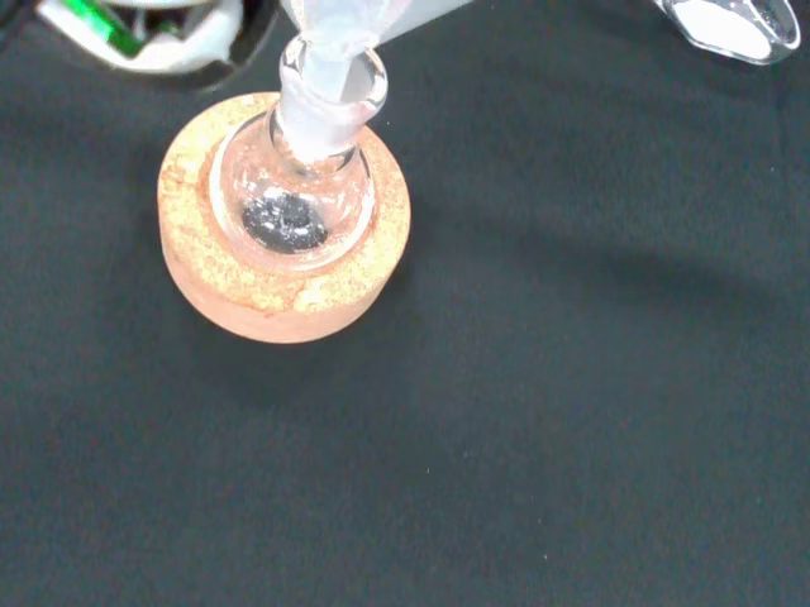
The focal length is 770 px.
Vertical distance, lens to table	0.25 m
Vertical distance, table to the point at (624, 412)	0.00 m
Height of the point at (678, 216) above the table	0.00 m
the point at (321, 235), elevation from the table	0.03 m
